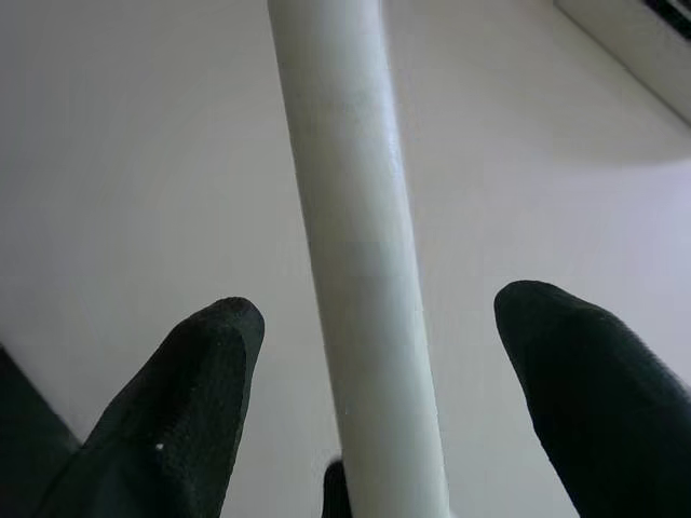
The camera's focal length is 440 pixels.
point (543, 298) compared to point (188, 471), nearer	point (188, 471)
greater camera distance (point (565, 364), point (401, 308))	point (401, 308)
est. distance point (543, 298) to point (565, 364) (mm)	16
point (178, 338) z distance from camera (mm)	75
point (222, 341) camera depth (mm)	78
